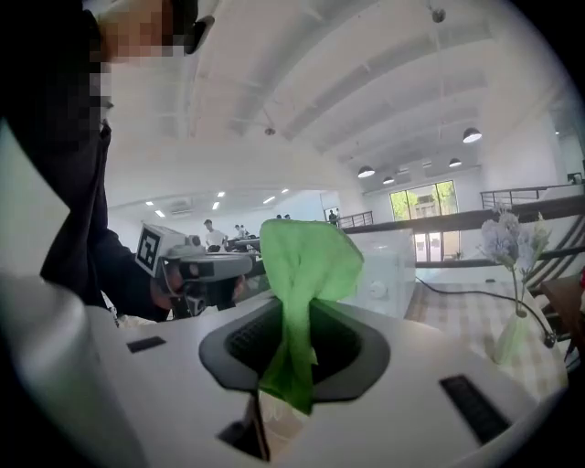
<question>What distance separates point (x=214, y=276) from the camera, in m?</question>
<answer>Approximately 0.160m.</answer>
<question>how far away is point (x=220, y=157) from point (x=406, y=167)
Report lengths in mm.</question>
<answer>I get 6491mm.</answer>
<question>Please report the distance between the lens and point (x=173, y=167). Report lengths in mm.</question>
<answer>That's 2038mm.</answer>
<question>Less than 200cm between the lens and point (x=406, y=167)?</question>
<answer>No</answer>
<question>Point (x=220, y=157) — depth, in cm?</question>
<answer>It's roughly 256.0cm from the lens.</answer>
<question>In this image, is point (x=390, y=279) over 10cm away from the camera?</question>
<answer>Yes</answer>
